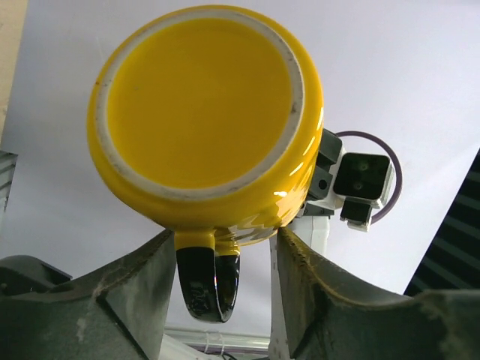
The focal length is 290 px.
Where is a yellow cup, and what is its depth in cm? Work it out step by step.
Location: (205, 121)
Endpoints: (132, 208), (319, 84)
Size in pixels = √((319 − 132)² + (208 − 84)²) = 224 px
Physical size ≈ 7.2 cm
Depth = focal length × physical size ÷ size in pixels = 290 × 7.2 ÷ 224 = 9.3 cm
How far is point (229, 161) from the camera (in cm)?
8.9
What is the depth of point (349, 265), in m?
0.700
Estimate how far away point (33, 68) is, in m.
0.435
